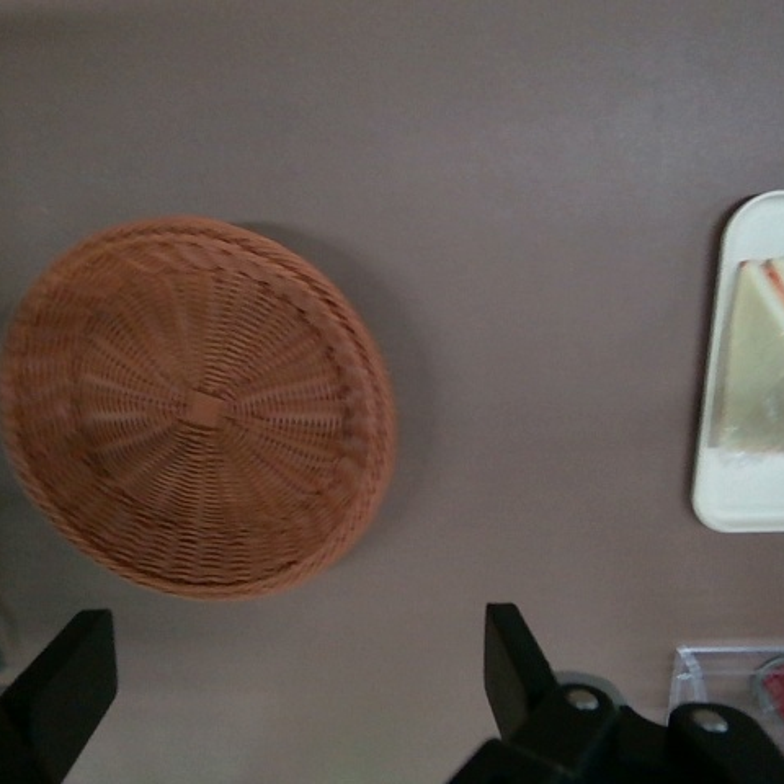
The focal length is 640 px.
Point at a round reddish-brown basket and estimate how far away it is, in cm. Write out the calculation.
Position in the image: (196, 409)
Opposite edges: (52, 264), (342, 554)
Span in pixels = √((342 − 52)² + (554 − 264)²) = 410 px
Actual span ≈ 29.2 cm
Depth = focal length × actual span ÷ span in pixels = 640 × 29.2 ÷ 410 = 45.6 cm
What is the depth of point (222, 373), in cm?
49.2
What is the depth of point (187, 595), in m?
0.505
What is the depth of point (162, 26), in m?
0.432
